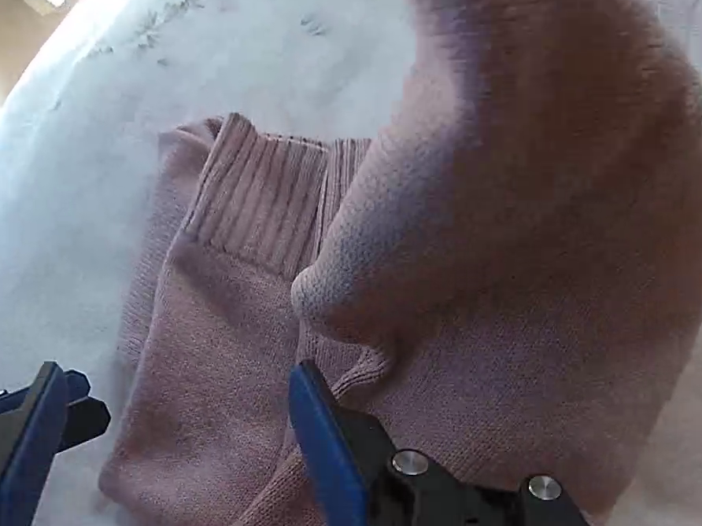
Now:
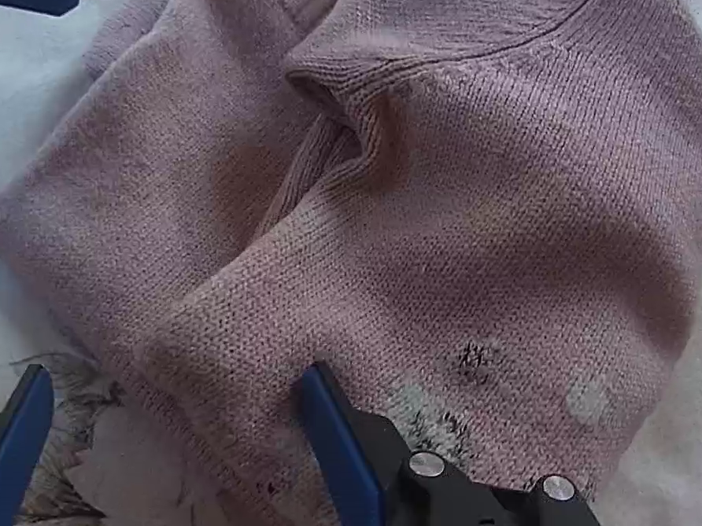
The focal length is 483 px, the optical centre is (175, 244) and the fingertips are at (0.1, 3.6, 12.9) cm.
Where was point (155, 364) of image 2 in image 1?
out of view
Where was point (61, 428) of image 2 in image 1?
out of view
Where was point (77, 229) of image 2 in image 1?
[160, 486]
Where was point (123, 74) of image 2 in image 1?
[150, 372]
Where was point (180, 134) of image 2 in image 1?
[208, 403]
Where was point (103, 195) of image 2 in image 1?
[171, 462]
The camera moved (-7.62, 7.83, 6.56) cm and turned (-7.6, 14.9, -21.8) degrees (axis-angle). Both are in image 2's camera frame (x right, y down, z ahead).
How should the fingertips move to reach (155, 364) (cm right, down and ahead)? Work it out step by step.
Same point in image 1: out of view, so can't triangulate
Depth by eye ~ 12.5 cm
Right of the camera = (x - centre x) * depth / focal length = (155 - 175) * 12.5 / 483 = -0.5 cm
Down from the camera = (y - centre y) * depth / focal length = (364 - 244) * 12.5 / 483 = 3.1 cm
Offset = (right, down, depth) - fingertips = (-0.5, 3.1, 12.5) - (0.1, 3.6, 12.9) = (-0.6, -0.5, -0.4) cm
Would the fingertips close on that exact spot? yes
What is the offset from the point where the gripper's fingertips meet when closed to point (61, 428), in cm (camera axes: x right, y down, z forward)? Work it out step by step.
Same point in image 1: out of view, so can't triangulate
Depth by eye ~ 14.7 cm
Right of the camera ~ -3.7 cm
Down from the camera ~ 6.0 cm
Offset = (right, down, depth) - fingertips = (-3.7, 6.0, 14.7) - (0.1, 3.6, 12.9) = (-3.8, 2.4, 1.8) cm
Would the fingertips close on that exact spot? no
